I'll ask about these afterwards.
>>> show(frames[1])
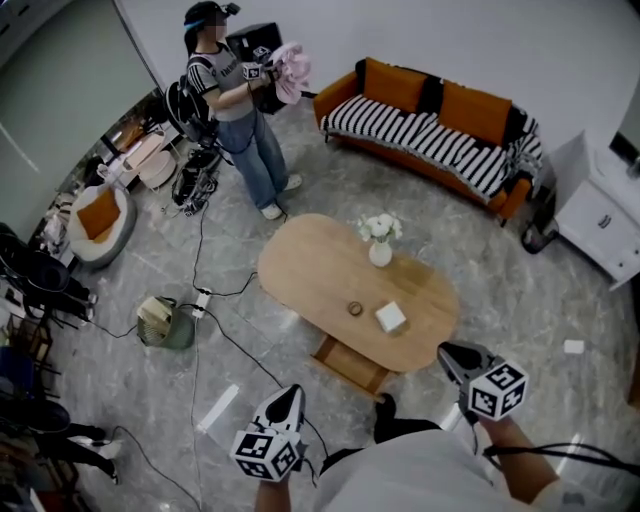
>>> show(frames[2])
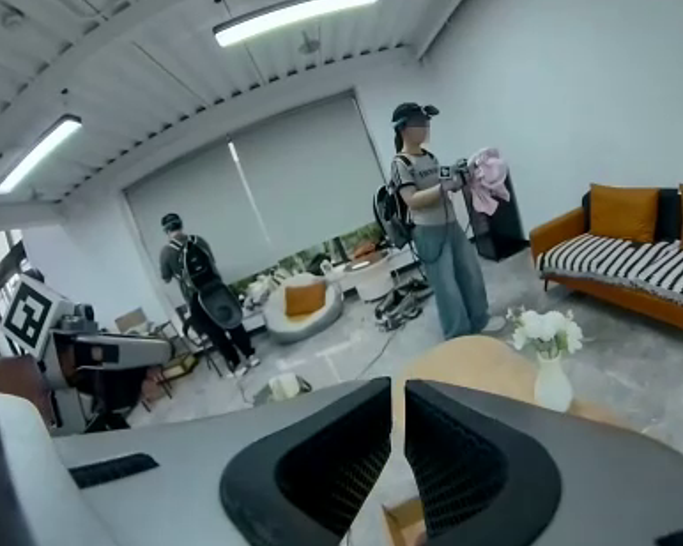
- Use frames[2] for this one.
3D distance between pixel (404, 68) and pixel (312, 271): 2.93m
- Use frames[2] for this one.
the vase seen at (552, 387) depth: 0.51m
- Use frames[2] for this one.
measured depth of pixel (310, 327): 2.83m
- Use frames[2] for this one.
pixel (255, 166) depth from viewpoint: 3.28m
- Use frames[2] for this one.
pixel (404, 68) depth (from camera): 2.83m
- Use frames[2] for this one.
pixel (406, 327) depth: 2.21m
